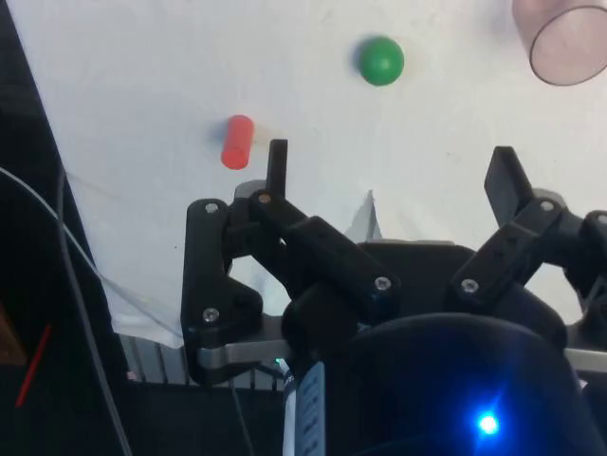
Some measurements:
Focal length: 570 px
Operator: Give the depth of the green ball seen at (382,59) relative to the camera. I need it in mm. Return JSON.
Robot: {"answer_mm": 537}
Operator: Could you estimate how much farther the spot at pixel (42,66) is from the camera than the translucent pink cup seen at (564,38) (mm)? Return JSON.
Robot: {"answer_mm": 147}
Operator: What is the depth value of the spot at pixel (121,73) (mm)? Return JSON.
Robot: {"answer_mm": 601}
